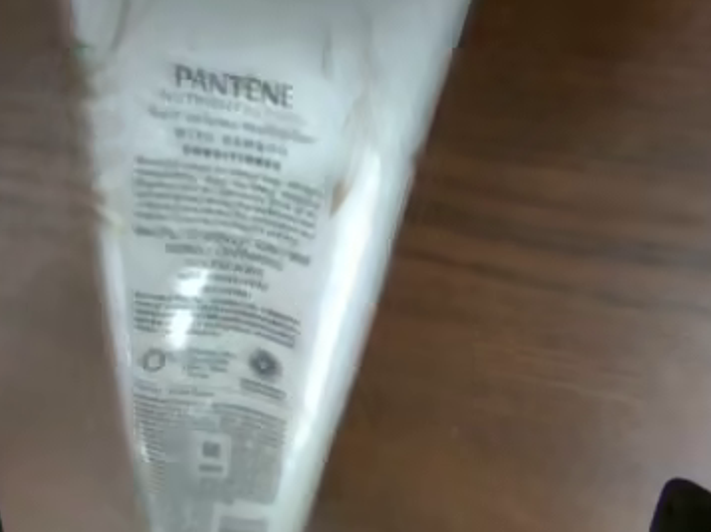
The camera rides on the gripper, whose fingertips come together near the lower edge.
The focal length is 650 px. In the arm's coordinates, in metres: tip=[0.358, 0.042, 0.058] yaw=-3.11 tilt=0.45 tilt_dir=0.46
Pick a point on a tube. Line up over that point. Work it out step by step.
Tube: pixel (269, 28)
Where the gripper would land: (439, 275)
Offset right in the image ≈ -0.034 m
Offset up in the image ≈ 0.052 m
Image right, in the arm's axes = (cos(yaw), sin(yaw)) = (cos(-3.11), sin(-3.11)) = (-1.000, -0.032)
Image up, in the arm's axes = (-sin(yaw), cos(yaw)) = (0.032, -1.000)
Move = offset right × image right + offset up × image up = -0.034 × (-1.000, -0.032) + 0.052 × (0.032, -1.000) = (0.036, -0.051) m
New position = tip + move = (0.358, 0.042) + (0.036, -0.051) = (0.394, -0.009) m
Length of the move = √(0.036² + (-0.051)²) = 0.062 m
Lined up before moving (within 0.02 m)? 0.062 ≥ 0.02, so no
